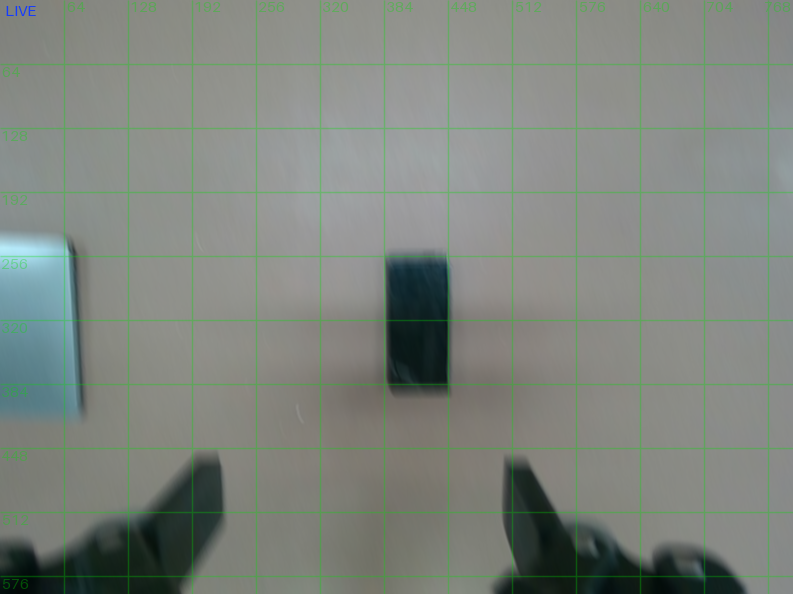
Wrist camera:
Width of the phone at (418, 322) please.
approx. 0.071 meters
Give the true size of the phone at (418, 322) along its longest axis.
approx. 0.155 meters
